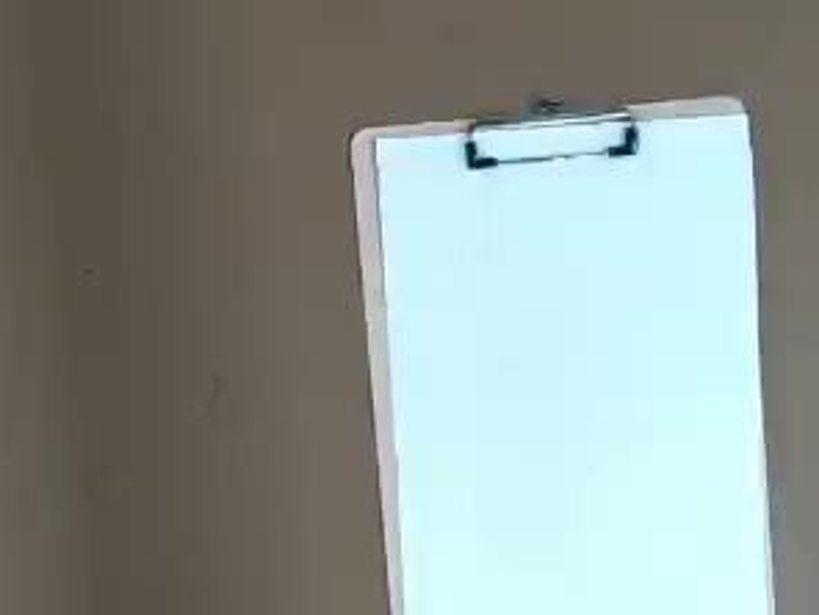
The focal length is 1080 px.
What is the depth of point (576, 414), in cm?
61.6
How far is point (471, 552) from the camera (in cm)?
62.1
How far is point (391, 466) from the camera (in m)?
0.62
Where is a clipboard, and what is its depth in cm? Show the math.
Position in the image: (560, 259)
Edges: (374, 393), (760, 362)
Span in pixels = √((760 − 374)² + (393 − 362)²) = 387 px
Actual span ≈ 22.3 cm
Depth = focal length × actual span ÷ span in pixels = 1080 × 22.3 ÷ 387 = 62.2 cm
